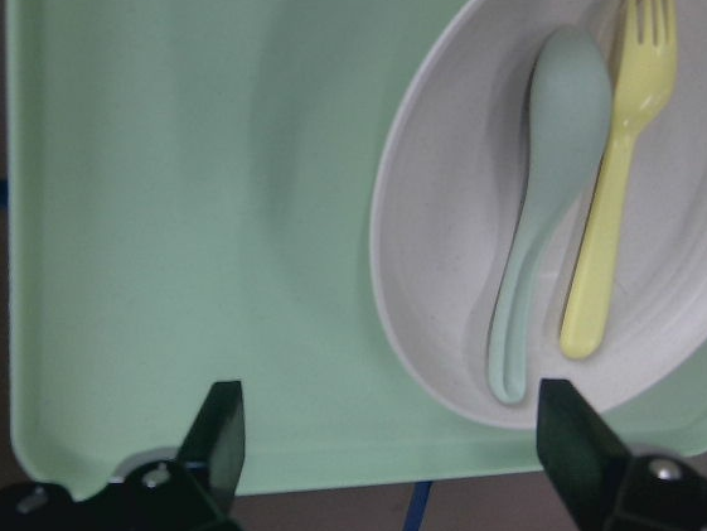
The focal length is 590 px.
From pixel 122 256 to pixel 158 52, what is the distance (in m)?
0.069

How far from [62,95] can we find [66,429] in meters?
0.121

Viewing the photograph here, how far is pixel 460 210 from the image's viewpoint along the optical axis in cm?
23.4

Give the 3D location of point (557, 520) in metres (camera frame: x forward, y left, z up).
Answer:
(0.339, -0.117, -0.146)

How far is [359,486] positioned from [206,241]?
127 mm

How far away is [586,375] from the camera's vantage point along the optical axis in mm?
277

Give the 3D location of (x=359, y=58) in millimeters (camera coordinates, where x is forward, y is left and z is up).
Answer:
(203, -2, 71)

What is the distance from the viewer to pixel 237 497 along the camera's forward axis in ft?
0.846

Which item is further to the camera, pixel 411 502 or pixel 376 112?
pixel 411 502

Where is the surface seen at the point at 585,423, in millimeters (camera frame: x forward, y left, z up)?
(125, -49, -33)

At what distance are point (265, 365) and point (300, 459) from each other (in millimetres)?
47

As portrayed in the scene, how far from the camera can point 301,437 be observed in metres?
0.254

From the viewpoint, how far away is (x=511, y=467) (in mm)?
283

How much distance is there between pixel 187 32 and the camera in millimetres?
182

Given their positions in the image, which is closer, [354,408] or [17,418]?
[17,418]

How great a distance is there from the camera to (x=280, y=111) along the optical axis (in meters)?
0.201

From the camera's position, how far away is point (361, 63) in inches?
8.02

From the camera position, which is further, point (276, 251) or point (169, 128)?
point (276, 251)

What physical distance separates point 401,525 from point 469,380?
0.325 feet

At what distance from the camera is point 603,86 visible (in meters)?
0.222

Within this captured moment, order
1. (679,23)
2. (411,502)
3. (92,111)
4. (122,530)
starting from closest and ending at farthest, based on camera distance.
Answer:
(122,530)
(92,111)
(679,23)
(411,502)

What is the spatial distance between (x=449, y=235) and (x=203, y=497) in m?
0.160

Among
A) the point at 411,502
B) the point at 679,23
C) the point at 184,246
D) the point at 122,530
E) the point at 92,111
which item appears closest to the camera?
the point at 122,530
